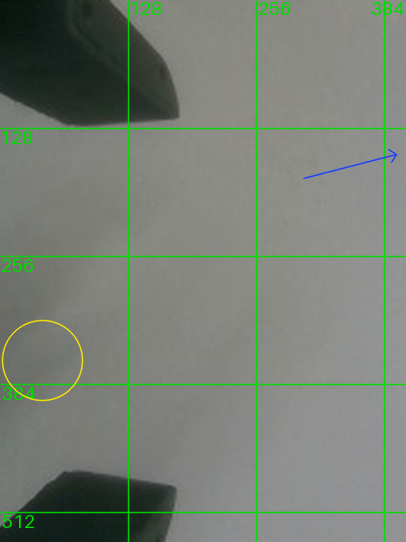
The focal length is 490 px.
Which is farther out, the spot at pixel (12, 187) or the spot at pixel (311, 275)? the spot at pixel (311, 275)
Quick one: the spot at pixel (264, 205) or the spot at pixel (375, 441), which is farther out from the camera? the spot at pixel (375, 441)
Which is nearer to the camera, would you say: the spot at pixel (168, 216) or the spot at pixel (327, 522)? the spot at pixel (168, 216)
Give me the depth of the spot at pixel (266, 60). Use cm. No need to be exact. 17cm
